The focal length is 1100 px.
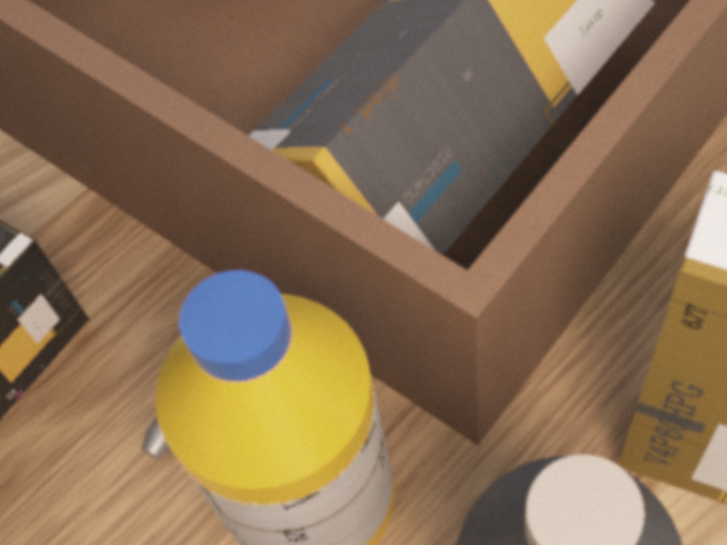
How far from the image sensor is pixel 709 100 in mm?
494

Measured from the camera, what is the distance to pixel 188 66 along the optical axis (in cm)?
58.7

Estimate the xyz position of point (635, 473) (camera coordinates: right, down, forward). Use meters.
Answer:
(0.115, 0.086, 0.458)

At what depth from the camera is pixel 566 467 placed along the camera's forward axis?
11.04 inches

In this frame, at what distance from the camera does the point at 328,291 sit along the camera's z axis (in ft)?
1.462

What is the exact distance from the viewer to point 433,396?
0.460 meters

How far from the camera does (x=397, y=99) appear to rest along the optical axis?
0.447 meters

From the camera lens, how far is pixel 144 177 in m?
0.486

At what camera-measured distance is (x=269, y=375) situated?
33.5cm

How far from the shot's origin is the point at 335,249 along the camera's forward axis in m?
0.406
